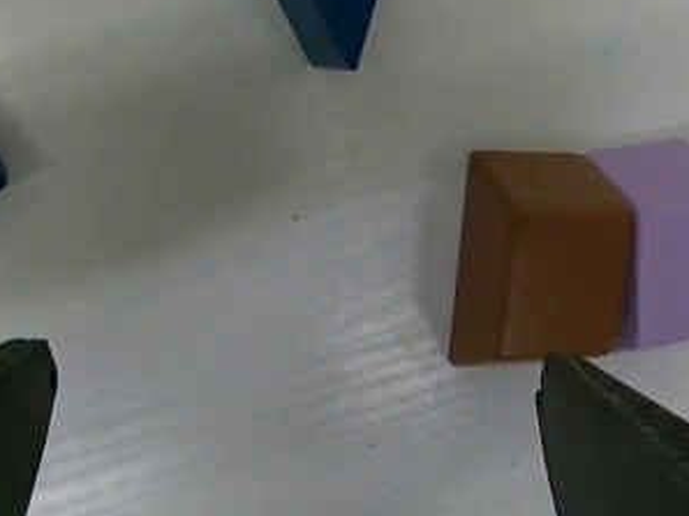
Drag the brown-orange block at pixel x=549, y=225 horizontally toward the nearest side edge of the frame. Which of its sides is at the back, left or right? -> left
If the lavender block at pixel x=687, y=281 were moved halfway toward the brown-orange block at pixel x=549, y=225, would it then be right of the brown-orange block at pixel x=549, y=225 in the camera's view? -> yes
